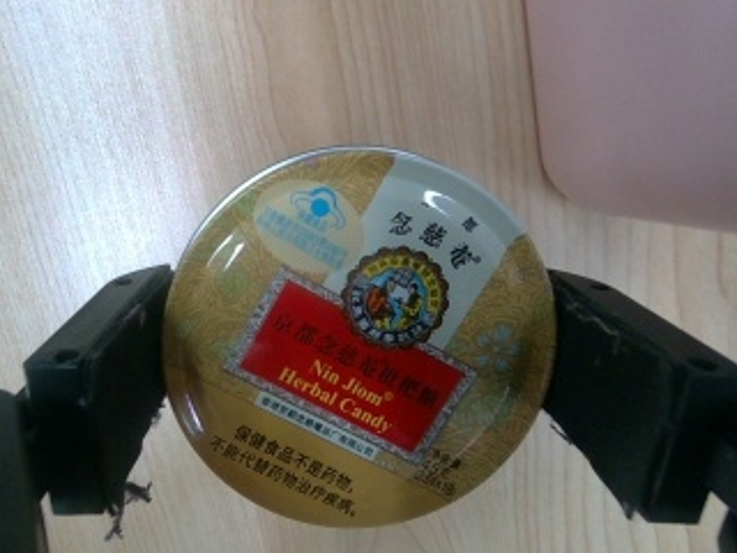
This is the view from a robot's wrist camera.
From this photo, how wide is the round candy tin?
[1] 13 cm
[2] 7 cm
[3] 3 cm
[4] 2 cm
[2] 7 cm
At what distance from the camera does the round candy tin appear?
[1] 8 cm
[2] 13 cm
[1] 8 cm
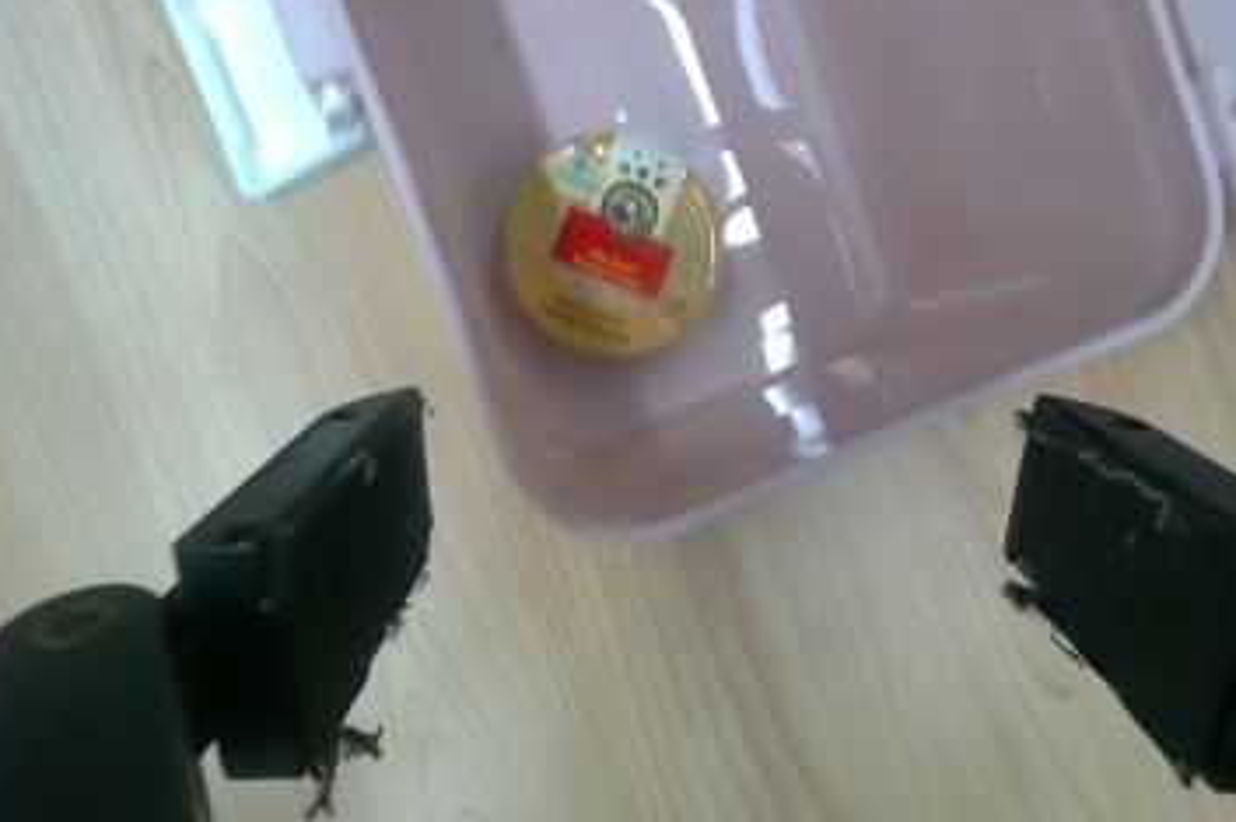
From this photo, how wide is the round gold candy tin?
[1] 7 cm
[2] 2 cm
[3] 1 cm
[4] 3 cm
[1] 7 cm
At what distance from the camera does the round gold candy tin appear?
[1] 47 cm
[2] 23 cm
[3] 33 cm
[2] 23 cm
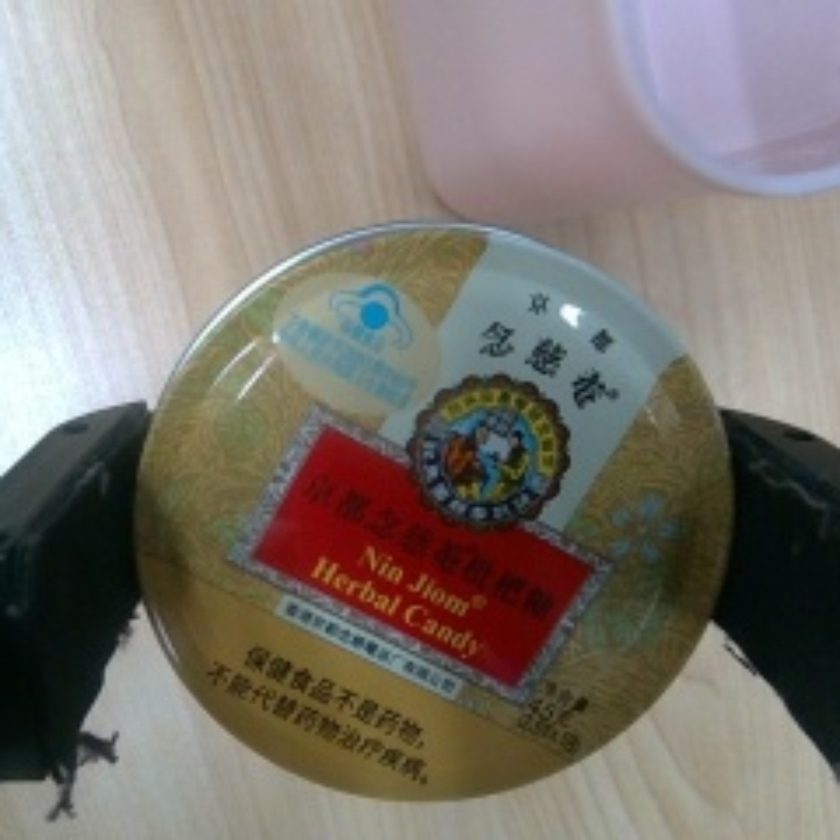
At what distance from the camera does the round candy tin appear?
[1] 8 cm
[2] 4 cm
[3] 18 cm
[1] 8 cm
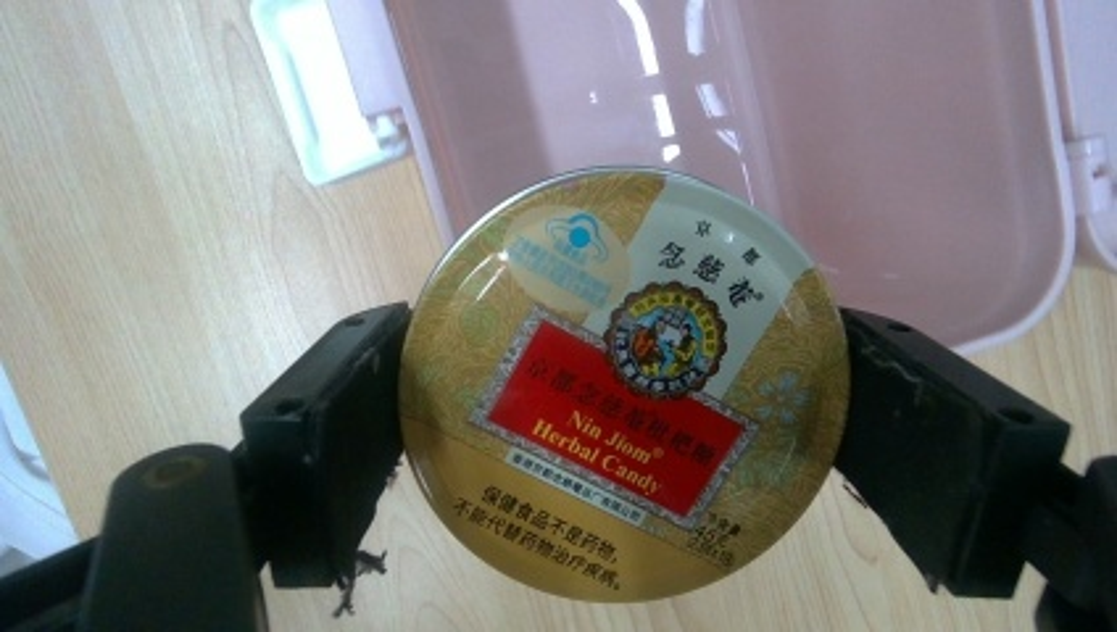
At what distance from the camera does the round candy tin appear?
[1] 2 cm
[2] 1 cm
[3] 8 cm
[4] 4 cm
[3] 8 cm
